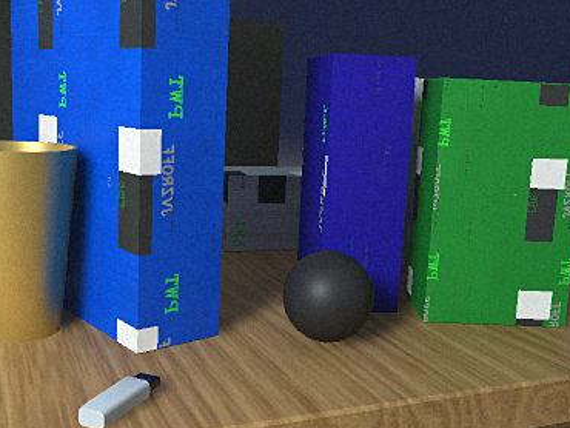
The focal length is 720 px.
What's the depth of point column 10, row 257 in this frame? Reply in plain English. -> The camera is 406 millimeters from point column 10, row 257.
What's the distance from my viewpoint to the ball at column 328, row 296? Reply in plain English. -> Around 418 millimeters.
Is the box at column 496, row 200 farther from the camera than the cup at column 16, row 234? -> Yes
Which one is less deep in the scene, point column 2, row 19 or point column 398, row 410? Reply in plain English. -> Point column 398, row 410, I think.
In this picture, how far from the camera is point column 30, row 137? Reply in plain English. -> 506 millimeters.
